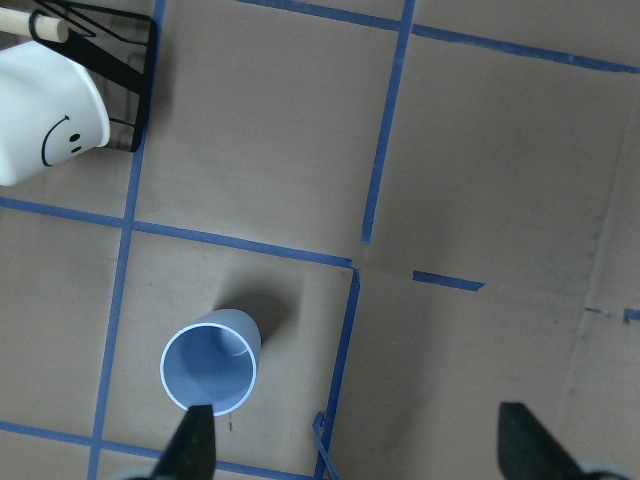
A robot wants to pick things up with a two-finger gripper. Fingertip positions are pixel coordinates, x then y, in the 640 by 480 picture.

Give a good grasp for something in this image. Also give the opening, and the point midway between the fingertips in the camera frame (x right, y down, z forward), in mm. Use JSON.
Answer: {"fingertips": [[174, 327], [260, 384]], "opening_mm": 90, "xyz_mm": [-94, 103, 407]}

